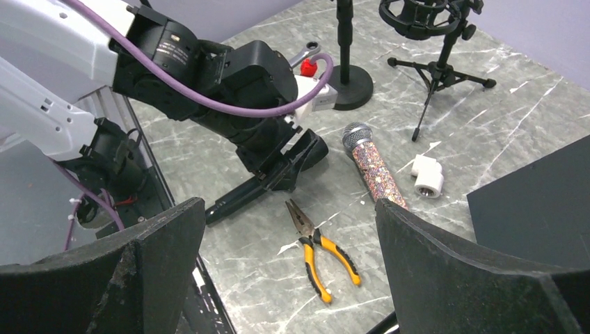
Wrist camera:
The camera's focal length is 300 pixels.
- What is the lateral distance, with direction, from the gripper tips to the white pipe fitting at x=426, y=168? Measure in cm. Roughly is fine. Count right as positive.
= +20
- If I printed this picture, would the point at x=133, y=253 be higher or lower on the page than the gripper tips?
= lower
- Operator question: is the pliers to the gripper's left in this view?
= no
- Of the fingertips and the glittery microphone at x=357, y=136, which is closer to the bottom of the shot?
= the fingertips
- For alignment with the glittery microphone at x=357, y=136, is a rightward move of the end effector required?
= yes
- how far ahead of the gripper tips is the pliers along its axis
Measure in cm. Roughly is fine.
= 13
